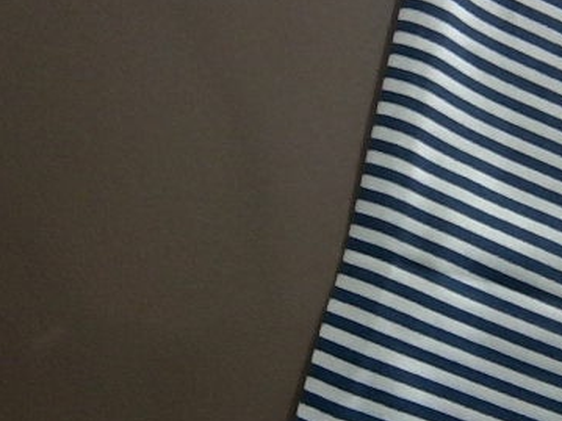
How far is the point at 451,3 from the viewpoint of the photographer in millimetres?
185

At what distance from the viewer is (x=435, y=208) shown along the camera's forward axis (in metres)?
0.182

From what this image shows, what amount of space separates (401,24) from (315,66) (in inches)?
0.99

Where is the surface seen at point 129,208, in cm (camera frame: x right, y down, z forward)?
(-3.6, 0.0, 17.6)

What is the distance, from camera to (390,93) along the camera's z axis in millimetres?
183

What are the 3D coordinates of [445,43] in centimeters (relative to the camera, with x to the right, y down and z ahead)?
(4.2, -4.3, 18.3)

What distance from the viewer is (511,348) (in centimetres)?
18.3

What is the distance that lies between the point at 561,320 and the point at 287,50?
0.322ft

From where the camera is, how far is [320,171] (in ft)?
0.595

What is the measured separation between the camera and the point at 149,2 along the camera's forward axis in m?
0.179

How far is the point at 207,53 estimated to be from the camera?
0.179 meters

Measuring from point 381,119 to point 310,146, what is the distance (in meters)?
0.019

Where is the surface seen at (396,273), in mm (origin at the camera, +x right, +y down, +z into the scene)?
(29, 15, 180)

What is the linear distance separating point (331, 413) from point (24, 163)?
0.094 metres

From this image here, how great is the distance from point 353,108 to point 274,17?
0.030m

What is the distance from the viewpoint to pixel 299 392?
177mm

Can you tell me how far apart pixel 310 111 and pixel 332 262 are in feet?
0.124

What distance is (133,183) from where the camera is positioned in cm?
17.6
